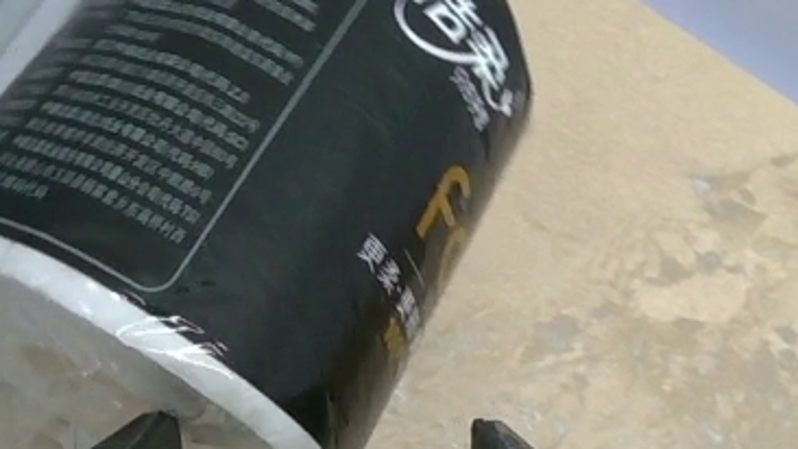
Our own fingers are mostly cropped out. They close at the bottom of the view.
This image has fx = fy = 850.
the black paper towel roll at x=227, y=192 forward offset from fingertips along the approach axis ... 0.7 in
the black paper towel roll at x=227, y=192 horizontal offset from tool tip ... 0.5 in to the left
